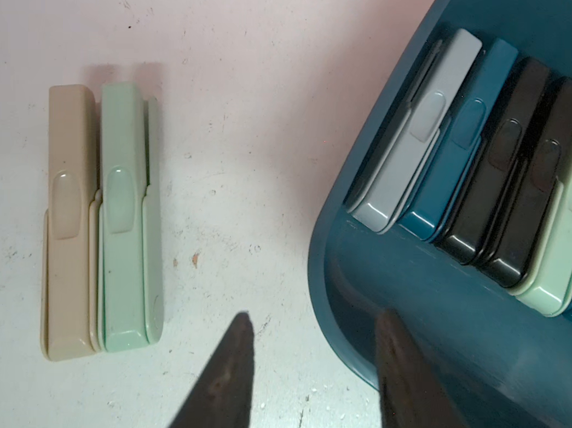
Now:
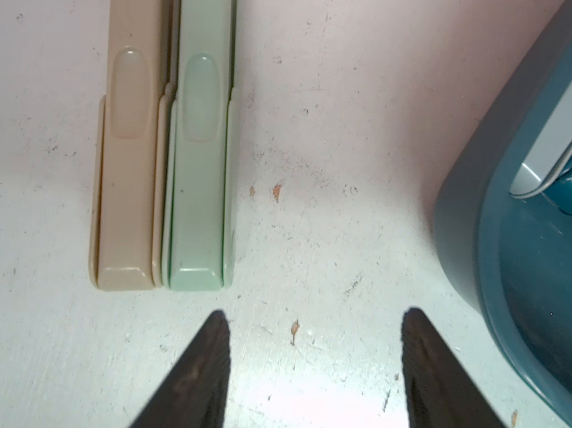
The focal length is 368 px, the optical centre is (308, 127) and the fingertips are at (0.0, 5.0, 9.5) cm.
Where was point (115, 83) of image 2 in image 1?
[54, 199]
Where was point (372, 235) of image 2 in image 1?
[275, 282]
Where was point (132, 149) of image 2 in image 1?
[70, 246]
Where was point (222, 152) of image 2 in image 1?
[139, 237]
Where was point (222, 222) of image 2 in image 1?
[143, 291]
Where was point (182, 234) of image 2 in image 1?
[112, 306]
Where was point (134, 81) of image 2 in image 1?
[68, 195]
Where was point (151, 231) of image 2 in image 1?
[88, 307]
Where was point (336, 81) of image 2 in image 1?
[236, 164]
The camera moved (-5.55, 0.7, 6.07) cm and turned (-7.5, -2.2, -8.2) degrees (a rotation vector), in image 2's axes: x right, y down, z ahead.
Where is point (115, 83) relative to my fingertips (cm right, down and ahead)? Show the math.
Match in image 1: (54, 199)
Lens distortion: small
Corrected for the turn = (54, 199) rotated by (7.5, 2.2, 8.2) degrees = (73, 115)
Shift in x = 73 - 115 = -42 px
Pixels from centre = 73 - 308 = -235 px
Depth = (focal length * move right - pixels from centre * move ahead) / shift = (368 * (-5.55) - (-235) * 6.07) / (-42) = (-2042.4 - (-1426.45)) / (-42) = -615.95 / (-42) = 14.7 cm
Right of the camera = (x - centre x) * depth / focal length = (115 - 308) * 14.7 / 368 = -7.7 cm
Down from the camera = (y - centre y) * depth / focal length = (83 - 127) * 14.7 / 368 = -1.8 cm
From the fingertips = (right, down, depth) - fingertips = (-7.7, -1.8, 14.7) - (0.0, 5.0, 9.5) = (-7.7, -6.8, 5.2) cm
Between the fingers? no
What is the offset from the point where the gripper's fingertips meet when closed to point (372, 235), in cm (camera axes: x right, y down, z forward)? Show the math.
Match in image 1: (275, 282)
Lens distortion: small
Corrected for the turn = (275, 282) rotated by (7.5, 2.2, 8.2) degrees = (273, 223)
Shift in x = 273 - 372 = -99 px
Pixels from centre = 273 - 308 = -35 px
Depth = (focal length * move right - pixels from centre * move ahead) / shift = (368 * (-5.55) - (-35) * 6.07) / (-99) = (-2042.4 - (-212.45)) / (-99) = -1829.95 / (-99) = 18.5 cm
Right of the camera ≈ 3.2 cm
Down from the camera ≈ 5.1 cm
From the fingertips = (right, down, depth) - fingertips = (3.2, 5.1, 18.5) - (0.0, 5.0, 9.5) = (3.2, 0.1, 9.0) cm
Between the fingers? no
